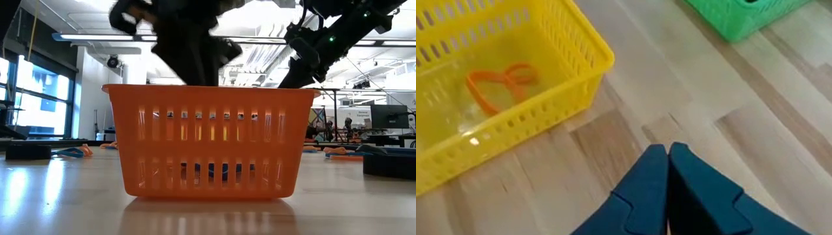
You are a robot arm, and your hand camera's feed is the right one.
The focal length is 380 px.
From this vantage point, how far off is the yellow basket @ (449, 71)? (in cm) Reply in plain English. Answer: The estimated depth of the yellow basket @ (449, 71) from the camera is 27.8cm.
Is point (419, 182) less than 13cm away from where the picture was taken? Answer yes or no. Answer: No.
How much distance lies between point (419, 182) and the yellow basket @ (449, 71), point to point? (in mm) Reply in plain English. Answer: The distance separating point (419, 182) and the yellow basket @ (449, 71) is roughly 94mm.
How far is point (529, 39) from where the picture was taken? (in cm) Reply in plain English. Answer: The depth of point (529, 39) is 29.4cm.
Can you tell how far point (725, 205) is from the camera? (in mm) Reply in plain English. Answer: In this image, the depth of point (725, 205) is roughly 70mm.
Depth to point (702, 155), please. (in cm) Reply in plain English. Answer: Along the camera's viewing axis, point (702, 155) is 25.8cm out.
